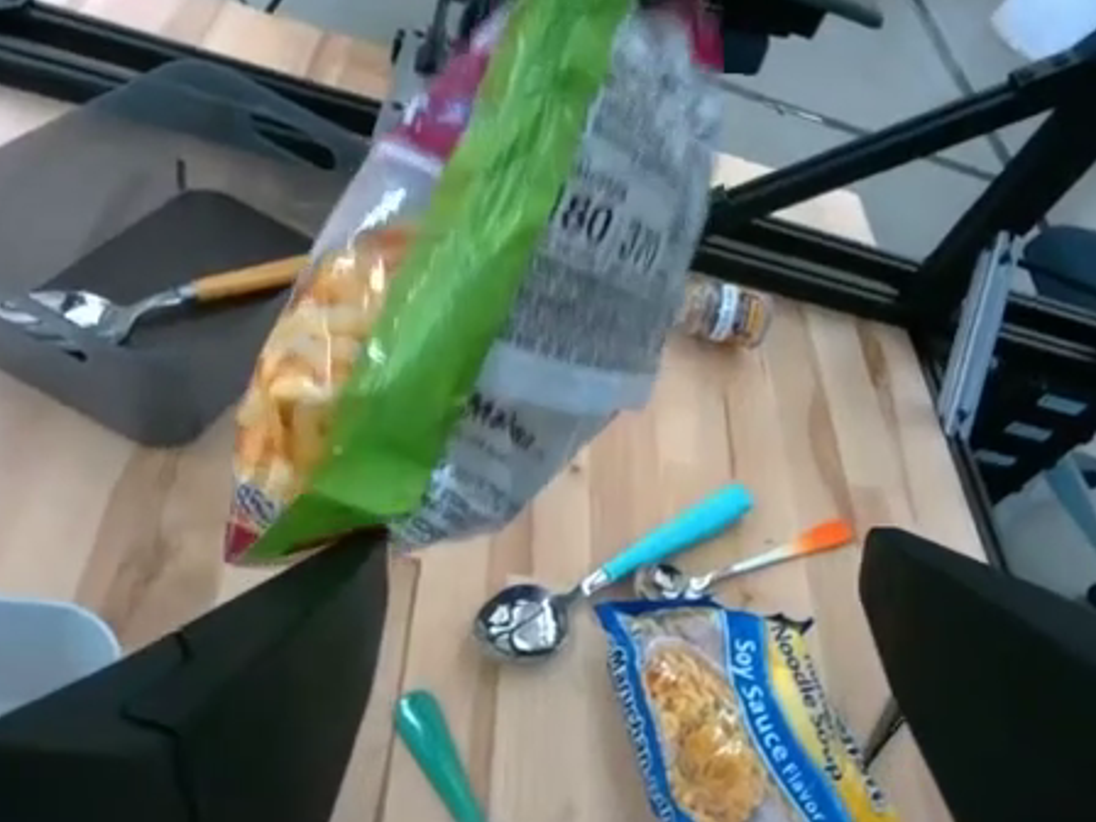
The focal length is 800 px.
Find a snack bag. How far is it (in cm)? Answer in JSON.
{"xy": [762, 786], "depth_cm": 32.4}
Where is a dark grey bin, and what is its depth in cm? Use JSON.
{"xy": [174, 184], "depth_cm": 48.5}
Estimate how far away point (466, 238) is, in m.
0.093
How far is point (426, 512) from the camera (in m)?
0.101
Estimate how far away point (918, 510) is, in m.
0.523
